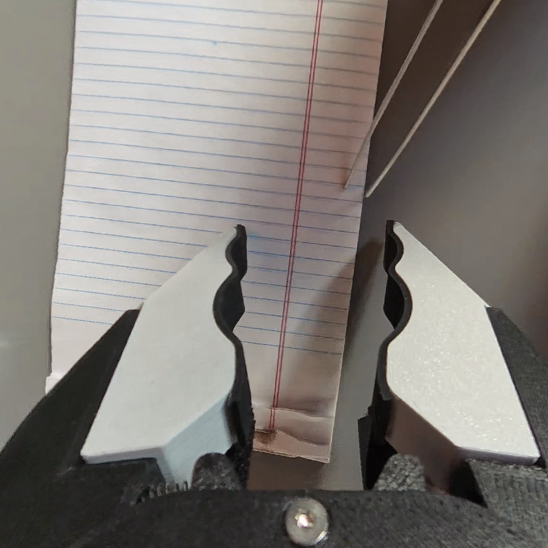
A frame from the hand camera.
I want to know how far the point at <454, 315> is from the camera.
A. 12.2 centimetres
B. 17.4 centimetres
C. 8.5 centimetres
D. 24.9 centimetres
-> C
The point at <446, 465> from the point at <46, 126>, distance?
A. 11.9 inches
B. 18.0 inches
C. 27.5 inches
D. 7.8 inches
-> D
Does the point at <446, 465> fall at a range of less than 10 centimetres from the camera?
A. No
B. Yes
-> B
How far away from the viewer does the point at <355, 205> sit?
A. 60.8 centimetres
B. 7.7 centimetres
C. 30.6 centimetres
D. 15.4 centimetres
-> D
